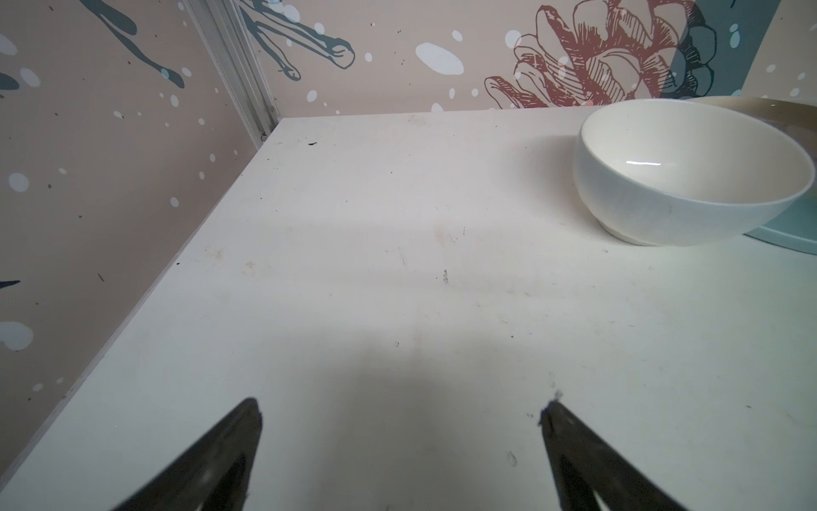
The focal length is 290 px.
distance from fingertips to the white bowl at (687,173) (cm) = 25.9
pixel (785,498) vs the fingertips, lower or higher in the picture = lower
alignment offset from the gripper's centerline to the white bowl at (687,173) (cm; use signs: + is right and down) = (20.8, -4.1)
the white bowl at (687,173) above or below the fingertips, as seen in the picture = above
